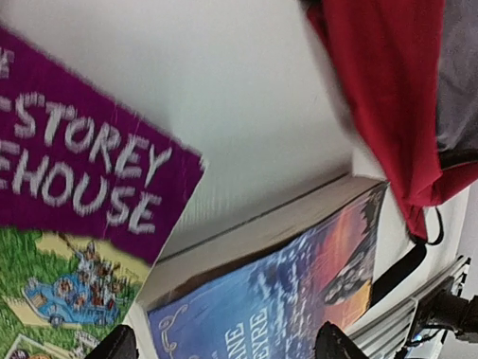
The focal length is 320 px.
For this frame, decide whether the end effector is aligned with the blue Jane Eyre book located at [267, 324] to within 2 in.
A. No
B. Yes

A

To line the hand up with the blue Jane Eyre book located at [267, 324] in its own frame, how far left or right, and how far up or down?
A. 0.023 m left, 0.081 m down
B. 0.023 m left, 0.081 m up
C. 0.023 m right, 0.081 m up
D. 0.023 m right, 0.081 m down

D

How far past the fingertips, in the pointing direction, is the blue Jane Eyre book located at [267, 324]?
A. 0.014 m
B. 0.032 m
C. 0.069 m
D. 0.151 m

C

